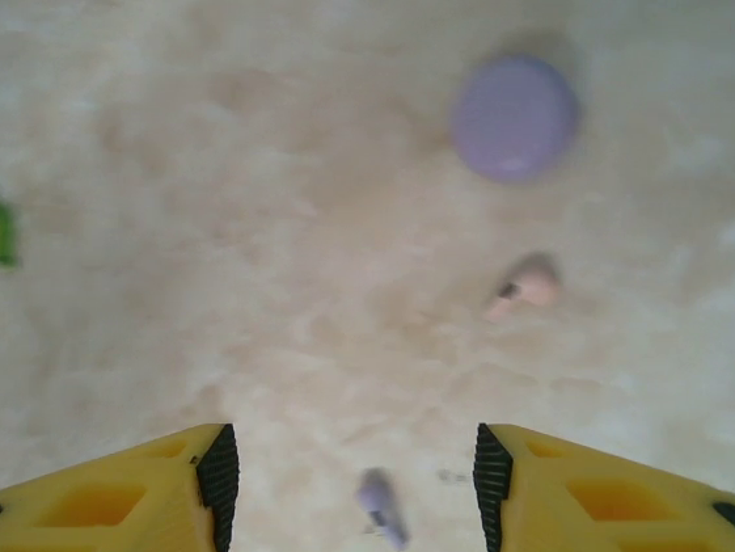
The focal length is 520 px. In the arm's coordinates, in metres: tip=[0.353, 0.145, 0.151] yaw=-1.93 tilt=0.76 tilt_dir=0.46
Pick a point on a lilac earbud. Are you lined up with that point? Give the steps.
Lilac earbud: pixel (380, 508)
Spot straight below the gripper: (552, 352)
Gap right in the image ≈ -0.078 m
Gap up in the image ≈ -0.080 m
Image right, in the arm's axes = (cos(yaw), sin(yaw)) = (cos(-1.93), sin(-1.93)) = (-0.352, -0.936)
Image up, in the arm's axes = (-sin(yaw), cos(yaw)) = (0.936, -0.352)
Move = gap right · image right + gap up · image up = -0.078 · (-0.352, -0.936) + (-0.080) · (0.936, -0.352) = (-0.047, 0.101) m
Goal = tip + move = (0.353, 0.145) + (-0.047, 0.101) = (0.306, 0.246) m
Distance to move = √((-0.047)² + 0.101²) = 0.111 m
Lined up (within 0.02 m)? 0.111 ≥ 0.02, so no
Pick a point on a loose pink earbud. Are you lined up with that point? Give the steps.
Loose pink earbud: pixel (524, 286)
Spot straight below the gripper: (552, 352)
Gap right in the image ≈ -0.010 m
Gap up in the image ≈ 0.026 m
Image right, in the arm's axes = (cos(yaw), sin(yaw)) = (cos(-1.93), sin(-1.93)) = (-0.352, -0.936)
Image up, in the arm's axes = (-sin(yaw), cos(yaw)) = (0.936, -0.352)
Move = gap right · image right + gap up · image up = -0.010 · (-0.352, -0.936) + 0.026 · (0.936, -0.352) = (0.028, 0.000) m
Goal = tip + move = (0.353, 0.145) + (0.028, 0.000) = (0.381, 0.145) m
Distance to move = √(0.028² + 0.000²) = 0.028 m
Lined up (within 0.02 m)? 0.028 ≥ 0.02, so no
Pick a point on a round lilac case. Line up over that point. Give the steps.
Round lilac case: pixel (514, 118)
Spot straight below the gripper: (552, 352)
Gap right in the image ≈ -0.007 m
Gap up in the image ≈ 0.092 m
Image right, in the arm's axes = (cos(yaw), sin(yaw)) = (cos(-1.93), sin(-1.93)) = (-0.352, -0.936)
Image up, in the arm's axes = (-sin(yaw), cos(yaw)) = (0.936, -0.352)
Move = gap right · image right + gap up · image up = -0.007 · (-0.352, -0.936) + 0.092 · (0.936, -0.352) = (0.089, -0.026) m
Goal = tip + move = (0.353, 0.145) + (0.089, -0.026) = (0.442, 0.119) m
Distance to move = √(0.089² + (-0.026)²) = 0.093 m
Lined up before the move (within 0.02 m)? 0.093 ≥ 0.02, so no
